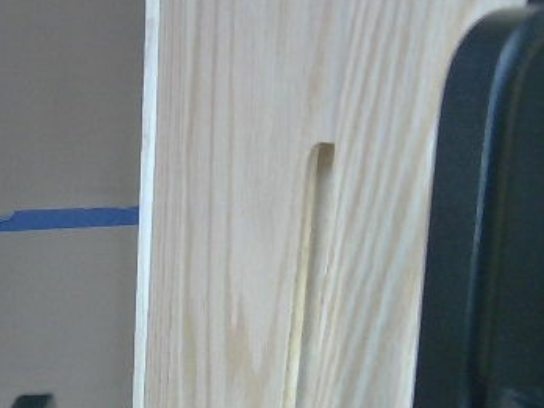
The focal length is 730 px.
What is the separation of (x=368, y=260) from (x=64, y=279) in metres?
0.196

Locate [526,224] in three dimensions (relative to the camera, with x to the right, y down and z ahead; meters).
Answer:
(0.046, 0.004, 0.138)

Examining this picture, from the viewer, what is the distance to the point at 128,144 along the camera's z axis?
361mm

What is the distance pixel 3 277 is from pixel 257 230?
0.472ft

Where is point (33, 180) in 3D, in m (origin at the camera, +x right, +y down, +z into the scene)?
(-0.112, -0.011, 0.339)

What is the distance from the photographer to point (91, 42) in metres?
0.341

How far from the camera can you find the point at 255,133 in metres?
0.267

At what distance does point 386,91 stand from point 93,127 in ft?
0.613

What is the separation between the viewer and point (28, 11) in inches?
12.72

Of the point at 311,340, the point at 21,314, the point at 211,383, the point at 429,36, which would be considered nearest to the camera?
the point at 429,36

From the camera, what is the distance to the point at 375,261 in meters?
0.209

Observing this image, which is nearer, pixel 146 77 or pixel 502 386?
pixel 502 386

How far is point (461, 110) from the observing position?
0.443 feet

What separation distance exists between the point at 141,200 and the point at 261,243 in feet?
0.398

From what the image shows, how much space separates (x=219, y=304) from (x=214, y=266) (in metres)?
0.016

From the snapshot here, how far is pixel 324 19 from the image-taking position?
228mm

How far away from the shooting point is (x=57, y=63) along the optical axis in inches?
13.15

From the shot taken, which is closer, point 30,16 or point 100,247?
point 30,16

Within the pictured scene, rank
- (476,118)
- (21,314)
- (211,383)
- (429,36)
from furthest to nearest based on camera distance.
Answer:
(21,314), (211,383), (429,36), (476,118)

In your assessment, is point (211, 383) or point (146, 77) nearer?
point (211, 383)

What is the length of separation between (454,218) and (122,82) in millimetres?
248

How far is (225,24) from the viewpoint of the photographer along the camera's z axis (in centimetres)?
28.4

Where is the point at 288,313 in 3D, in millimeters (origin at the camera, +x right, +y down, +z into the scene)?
(6, 38, 251)
